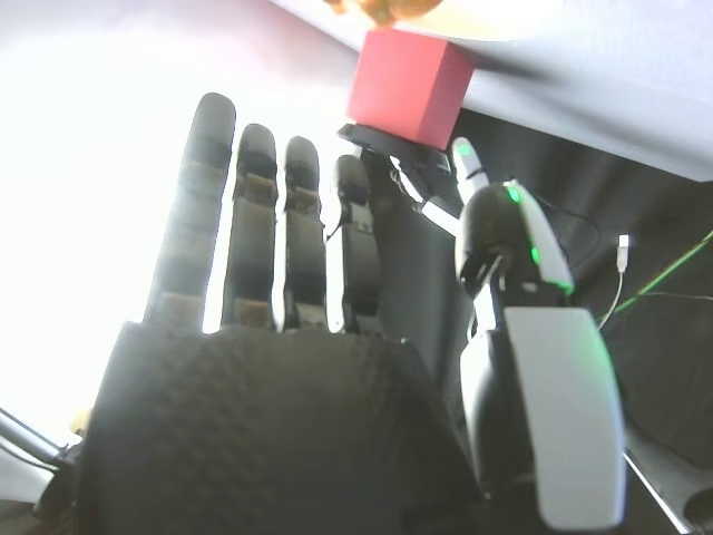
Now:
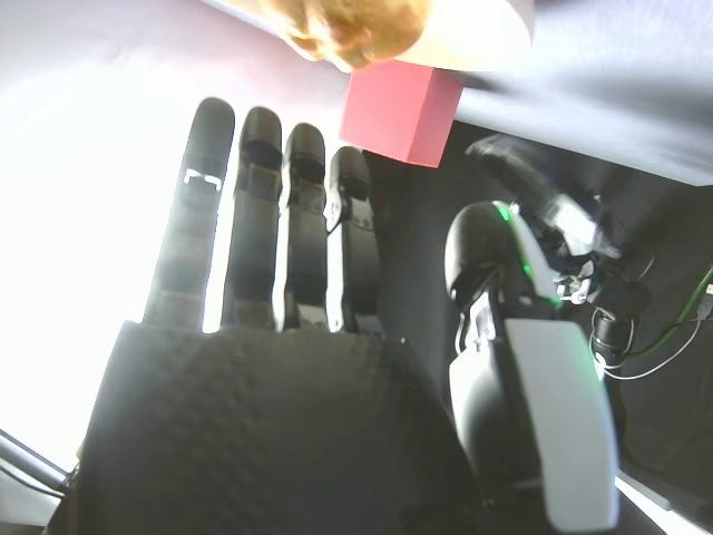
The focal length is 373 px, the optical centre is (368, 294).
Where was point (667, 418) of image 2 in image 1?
[658, 413]
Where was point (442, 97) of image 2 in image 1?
[453, 77]
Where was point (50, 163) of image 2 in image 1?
[47, 130]
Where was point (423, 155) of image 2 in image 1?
[432, 135]
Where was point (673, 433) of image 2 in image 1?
[662, 427]
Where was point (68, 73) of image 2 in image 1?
[67, 36]
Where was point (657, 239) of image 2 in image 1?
[658, 234]
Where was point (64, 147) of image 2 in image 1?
[61, 115]
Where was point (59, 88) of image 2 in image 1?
[57, 52]
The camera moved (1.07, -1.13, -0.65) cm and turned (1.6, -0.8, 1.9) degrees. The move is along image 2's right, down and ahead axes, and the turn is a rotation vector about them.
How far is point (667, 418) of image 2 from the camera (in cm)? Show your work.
In image 1: (658, 413)
Lens distortion: too large to triangulate
Depth ≈ 115.1 cm
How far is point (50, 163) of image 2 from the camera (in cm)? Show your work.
In image 1: (47, 130)
Lens distortion: too large to triangulate
Depth ≈ 56.7 cm
